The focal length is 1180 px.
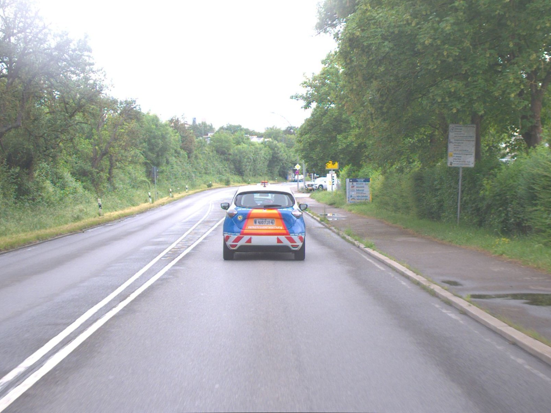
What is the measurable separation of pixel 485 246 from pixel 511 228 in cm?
424

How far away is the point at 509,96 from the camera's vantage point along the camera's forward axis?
3189 centimetres

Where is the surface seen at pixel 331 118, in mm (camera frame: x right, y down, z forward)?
(3515, -5448, 73497)

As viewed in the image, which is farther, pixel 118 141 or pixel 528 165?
pixel 118 141

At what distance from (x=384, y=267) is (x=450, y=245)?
5167 millimetres

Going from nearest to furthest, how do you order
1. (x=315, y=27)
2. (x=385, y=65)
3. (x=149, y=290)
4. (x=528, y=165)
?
1. (x=149, y=290)
2. (x=528, y=165)
3. (x=385, y=65)
4. (x=315, y=27)

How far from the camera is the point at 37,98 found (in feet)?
141

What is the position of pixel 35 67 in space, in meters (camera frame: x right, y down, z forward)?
(-9.48, -5.43, 46.51)

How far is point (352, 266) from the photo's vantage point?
68.2 feet

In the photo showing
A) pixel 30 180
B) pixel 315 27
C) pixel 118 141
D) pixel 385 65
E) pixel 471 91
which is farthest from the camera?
pixel 118 141

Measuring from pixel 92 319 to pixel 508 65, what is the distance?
23191 millimetres

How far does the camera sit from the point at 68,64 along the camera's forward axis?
45.7m

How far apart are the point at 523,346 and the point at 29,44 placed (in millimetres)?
39592

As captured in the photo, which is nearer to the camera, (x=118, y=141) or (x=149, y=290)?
(x=149, y=290)

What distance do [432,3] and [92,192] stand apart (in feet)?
138

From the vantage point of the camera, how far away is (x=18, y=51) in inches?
1706

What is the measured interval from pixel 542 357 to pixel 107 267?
11737 millimetres

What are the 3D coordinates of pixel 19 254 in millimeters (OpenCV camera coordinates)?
(-5674, 1057, 26132)

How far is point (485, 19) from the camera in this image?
109 feet

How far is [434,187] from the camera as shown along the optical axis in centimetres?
4306

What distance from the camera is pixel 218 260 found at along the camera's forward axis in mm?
22702

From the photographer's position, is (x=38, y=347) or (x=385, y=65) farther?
(x=385, y=65)

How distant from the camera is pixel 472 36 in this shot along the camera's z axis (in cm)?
2948
